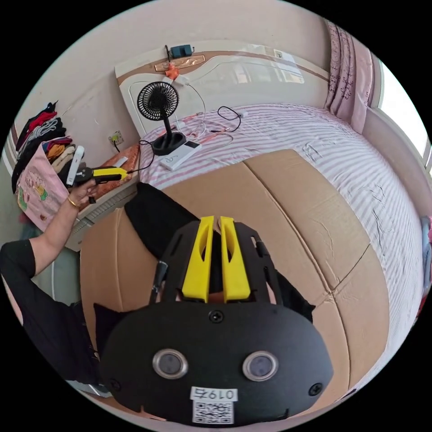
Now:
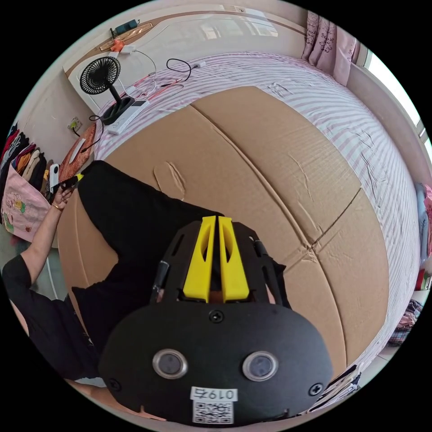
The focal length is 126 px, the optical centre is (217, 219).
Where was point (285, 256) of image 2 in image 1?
[314, 299]
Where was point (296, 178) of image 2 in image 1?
[325, 242]
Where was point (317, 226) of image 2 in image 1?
[336, 277]
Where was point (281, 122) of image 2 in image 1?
[316, 191]
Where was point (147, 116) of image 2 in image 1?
[202, 162]
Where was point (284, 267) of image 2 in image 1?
[313, 307]
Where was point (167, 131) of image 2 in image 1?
[225, 185]
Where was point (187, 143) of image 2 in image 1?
[246, 202]
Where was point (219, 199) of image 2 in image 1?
[272, 255]
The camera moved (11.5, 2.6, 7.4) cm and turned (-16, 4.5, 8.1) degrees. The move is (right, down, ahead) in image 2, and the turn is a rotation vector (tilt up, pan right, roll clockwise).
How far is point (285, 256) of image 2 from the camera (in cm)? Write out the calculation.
Match in image 1: (314, 299)
Lens distortion: too large to triangulate
Depth by eye ≈ 20.3 cm
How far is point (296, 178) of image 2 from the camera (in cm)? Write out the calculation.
Match in image 1: (325, 242)
Lens distortion: too large to triangulate
Depth by eye ≈ 22.7 cm
